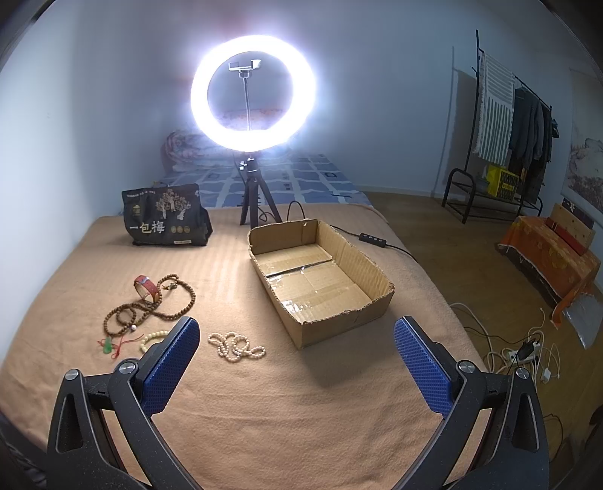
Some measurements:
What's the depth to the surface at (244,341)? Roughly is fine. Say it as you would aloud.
Thirty-one centimetres.
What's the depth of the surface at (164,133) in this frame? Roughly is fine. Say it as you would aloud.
One hundred five centimetres.
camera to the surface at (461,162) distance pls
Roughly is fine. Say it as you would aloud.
One hundred seventy centimetres.
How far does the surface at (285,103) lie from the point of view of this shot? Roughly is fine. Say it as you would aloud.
Thirty-nine centimetres.
